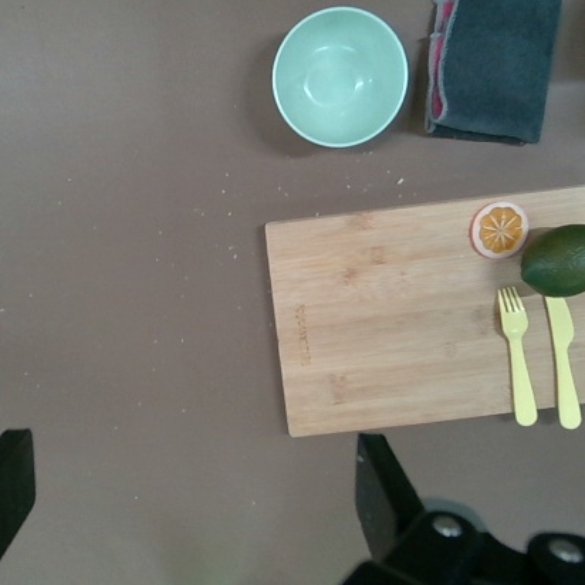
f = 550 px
object width the mint green bowl at pixel (341, 73): 118 millimetres
required jaw opening for the orange slice at pixel (499, 229): 57 millimetres
